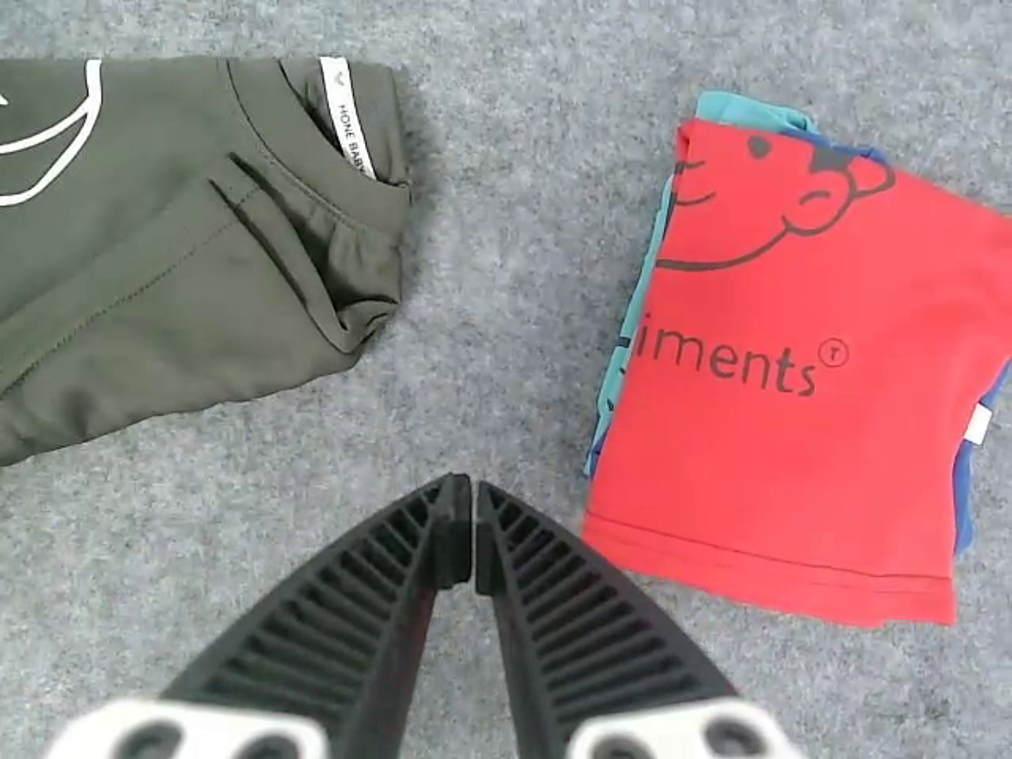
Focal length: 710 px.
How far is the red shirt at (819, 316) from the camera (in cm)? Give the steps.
Physical size ≈ 17.5 cm
Edges: (756, 604), (856, 148)
Apparent size = √((856 − 756)² + (604 − 148)²) = 467 px
Depth = focal length × physical size / apparent size = 710 × 17.5 / 467 = 26.6 cm
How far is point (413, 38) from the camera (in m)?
0.30
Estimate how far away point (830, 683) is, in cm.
32.3
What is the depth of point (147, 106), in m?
0.28
